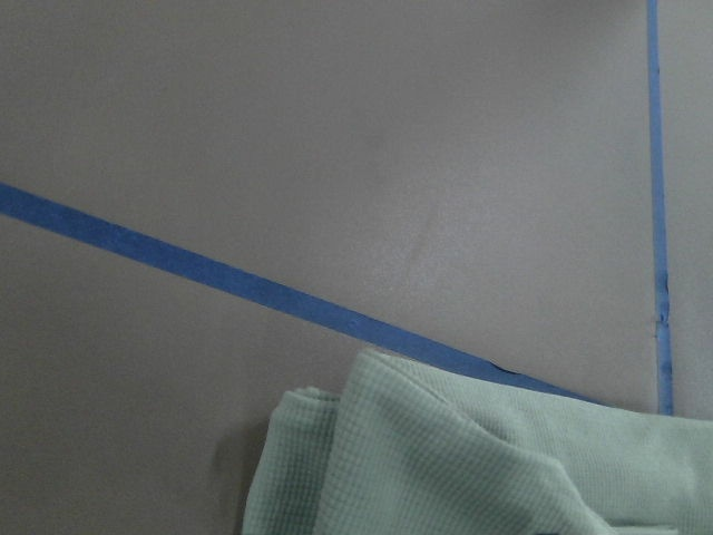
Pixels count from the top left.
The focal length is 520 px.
Prompt: Check: the surface at (38,158) nearer than 5 inches to camera?
Response: No

Prompt: Estimate how far the surface at (564,342) lies from the surface at (431,474) in the physical scene. Give it in inches.
Response: 4.1

Prompt: What is the range offset of the surface at (564,342) behind the surface at (156,488) (inches)?
Response: 3.2

Prompt: Determine whether the surface at (606,119) is positioned at a distance of less than 20 inches from the camera.
Response: Yes

Prompt: Tell me if the surface at (583,235) is nearer to the camera than 20 inches.
Response: Yes

Prompt: The surface at (308,517) — depth (inches)?
Response: 6.5

